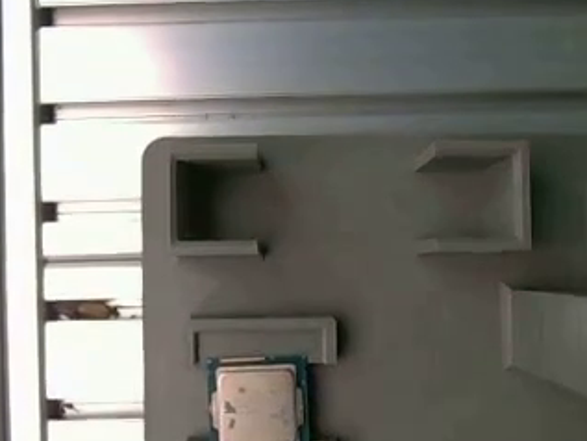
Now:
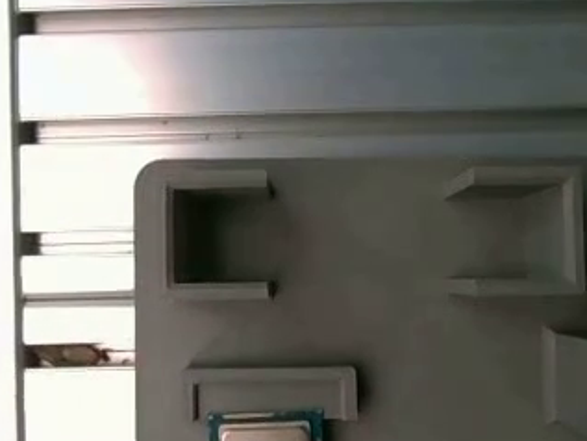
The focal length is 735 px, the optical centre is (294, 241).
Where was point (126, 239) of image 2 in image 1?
[135, 208]
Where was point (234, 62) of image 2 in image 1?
[230, 50]
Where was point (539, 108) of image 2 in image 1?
[500, 92]
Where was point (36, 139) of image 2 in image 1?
[54, 120]
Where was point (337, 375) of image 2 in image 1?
[320, 324]
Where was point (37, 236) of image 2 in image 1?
[56, 205]
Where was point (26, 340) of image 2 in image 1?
[47, 296]
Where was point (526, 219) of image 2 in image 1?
[487, 189]
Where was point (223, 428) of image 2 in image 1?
[219, 371]
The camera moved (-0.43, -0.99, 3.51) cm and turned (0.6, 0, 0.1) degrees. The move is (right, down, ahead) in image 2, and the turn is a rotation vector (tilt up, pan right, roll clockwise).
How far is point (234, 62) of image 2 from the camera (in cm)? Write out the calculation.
Same point in image 1: (230, 50)
Lens distortion: small
Without the rotation = (230, 50) rotated by (-0.6, 0, -0.1) degrees = (230, 58)
Disparity in x = 230 - 234 = -4 px, too small to triangulate
Depth by eye ≈ 26.3 cm
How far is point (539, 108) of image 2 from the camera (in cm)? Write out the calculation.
Same point in image 1: (500, 92)
Lens distortion: small
Without the rotation = (500, 92) rotated by (-0.6, 0, -0.1) degrees = (499, 100)
Disparity in x = 499 - 539 = -40 px
Pixels from centre = 499 - 294 = 205 px
Depth = (focal length · move right - pixels from centre · move ahead) / disparity = (735 · (-0.43) - 205 · 3.51) / (-40) = (-316.05 - 719.55) / (-40) = -1035.6 / (-40) = 25.9 cm
